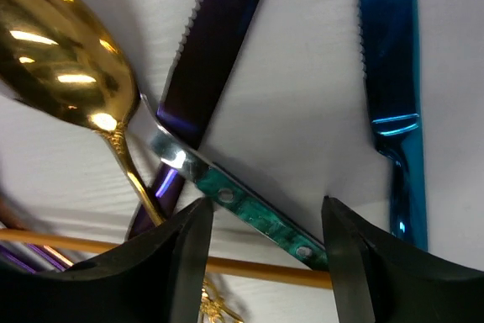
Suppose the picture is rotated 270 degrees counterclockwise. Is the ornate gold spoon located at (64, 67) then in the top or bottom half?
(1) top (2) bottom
1
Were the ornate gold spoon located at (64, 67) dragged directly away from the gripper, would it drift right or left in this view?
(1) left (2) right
1
